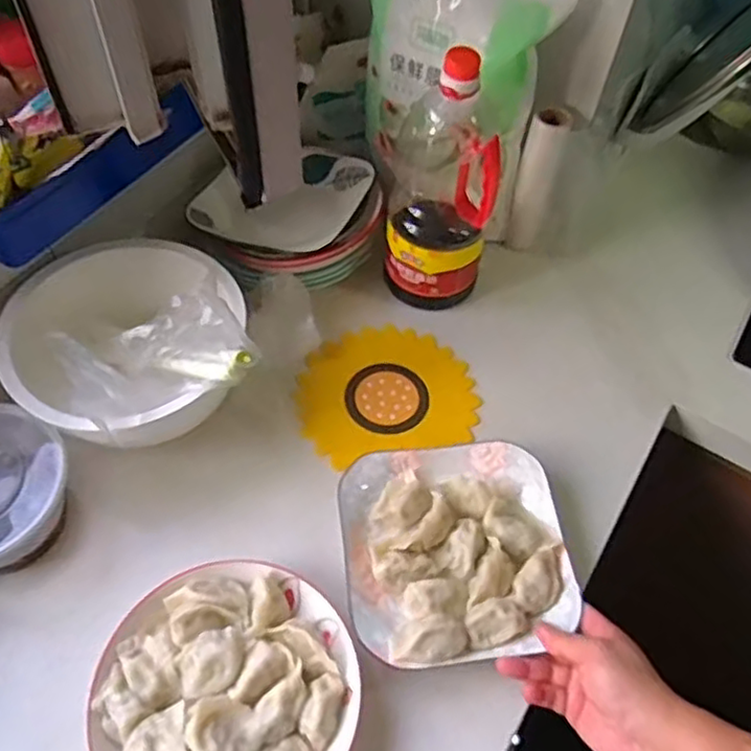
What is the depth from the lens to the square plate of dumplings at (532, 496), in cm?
60.0
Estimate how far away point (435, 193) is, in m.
0.644
